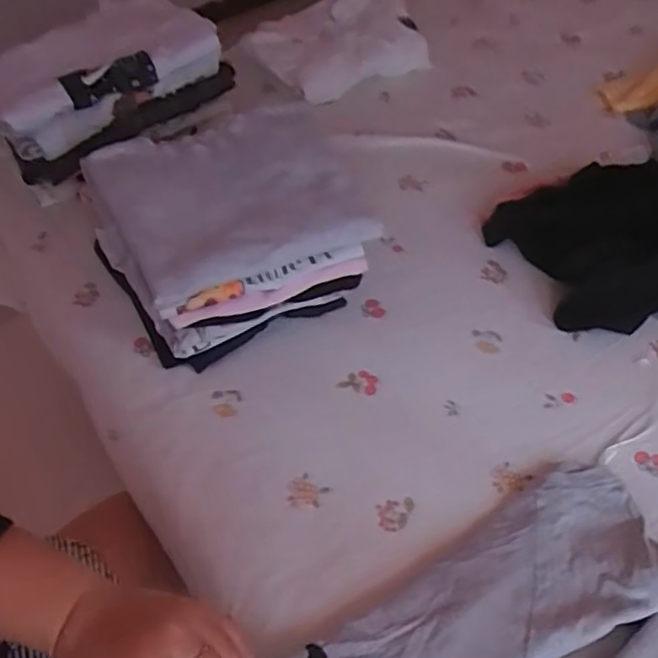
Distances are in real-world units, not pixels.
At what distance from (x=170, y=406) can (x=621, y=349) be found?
0.454 metres

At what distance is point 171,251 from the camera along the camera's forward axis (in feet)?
1.887

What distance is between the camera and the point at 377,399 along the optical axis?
62.0 centimetres

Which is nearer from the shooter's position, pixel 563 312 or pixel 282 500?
pixel 282 500

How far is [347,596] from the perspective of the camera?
19.25 inches

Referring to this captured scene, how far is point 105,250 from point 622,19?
0.891 metres

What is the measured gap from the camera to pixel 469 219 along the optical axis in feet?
2.578

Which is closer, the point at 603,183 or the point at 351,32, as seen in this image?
the point at 603,183

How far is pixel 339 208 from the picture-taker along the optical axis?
643 mm

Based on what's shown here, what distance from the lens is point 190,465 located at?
0.570m

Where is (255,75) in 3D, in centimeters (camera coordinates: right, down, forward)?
(-11.1, -38.0, 100.2)

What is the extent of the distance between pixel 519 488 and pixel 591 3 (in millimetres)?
882

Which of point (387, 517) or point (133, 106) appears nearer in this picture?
point (387, 517)

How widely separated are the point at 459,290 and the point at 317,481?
283mm

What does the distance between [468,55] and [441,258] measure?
0.429 m

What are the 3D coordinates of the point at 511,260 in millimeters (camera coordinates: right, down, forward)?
(209, -77, 743)

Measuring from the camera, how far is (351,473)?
0.564m

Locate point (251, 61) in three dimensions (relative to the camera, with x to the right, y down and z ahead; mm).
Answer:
(-115, -394, 989)

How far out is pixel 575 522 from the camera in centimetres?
51.6

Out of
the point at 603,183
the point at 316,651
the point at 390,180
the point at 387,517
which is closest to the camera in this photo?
the point at 316,651

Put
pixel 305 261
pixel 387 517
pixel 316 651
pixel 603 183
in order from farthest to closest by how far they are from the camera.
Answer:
pixel 603 183 → pixel 305 261 → pixel 387 517 → pixel 316 651

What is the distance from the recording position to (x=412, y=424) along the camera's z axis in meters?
0.599

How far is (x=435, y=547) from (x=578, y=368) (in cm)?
25.0
